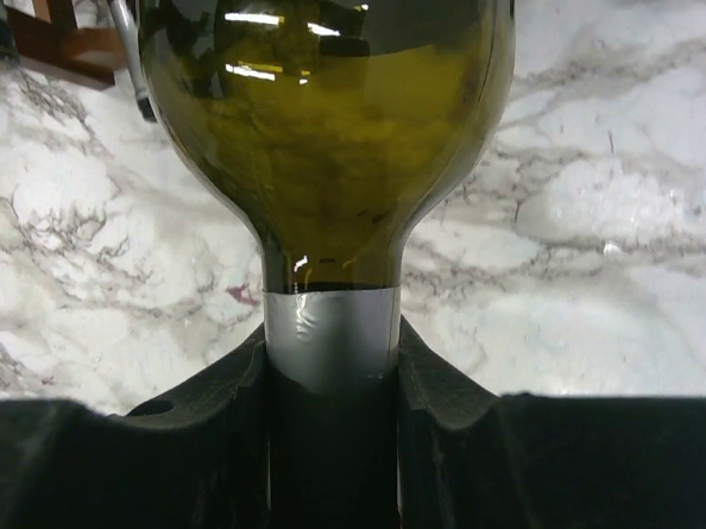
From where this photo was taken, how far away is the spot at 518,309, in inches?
About 10.6 in.
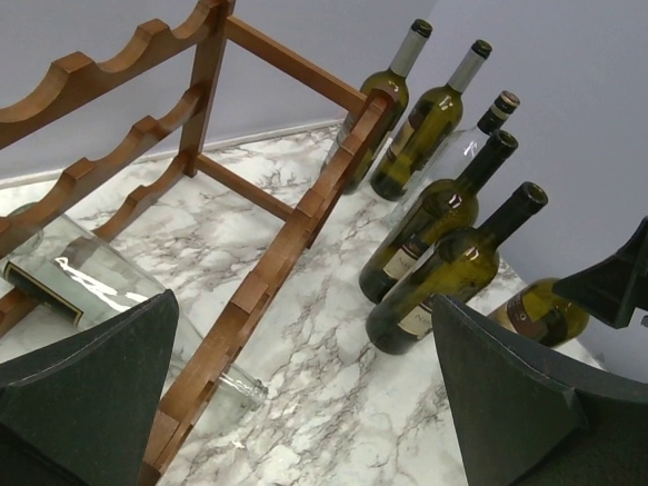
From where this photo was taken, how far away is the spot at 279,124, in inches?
About 31.3 in.
